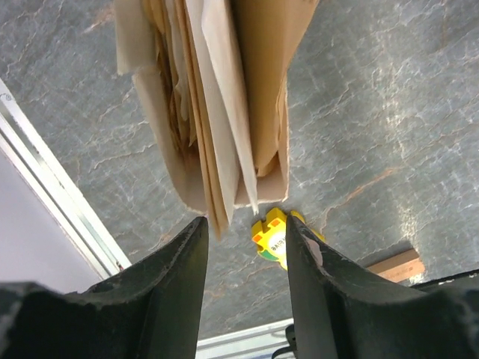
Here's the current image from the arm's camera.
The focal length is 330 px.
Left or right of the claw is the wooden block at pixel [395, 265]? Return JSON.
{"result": "right"}
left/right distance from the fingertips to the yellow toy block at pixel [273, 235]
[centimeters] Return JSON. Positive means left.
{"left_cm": -2.6}
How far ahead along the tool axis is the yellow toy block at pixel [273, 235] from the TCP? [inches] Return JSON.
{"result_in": 3.1}
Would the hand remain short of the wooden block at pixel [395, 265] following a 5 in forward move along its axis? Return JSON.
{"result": false}
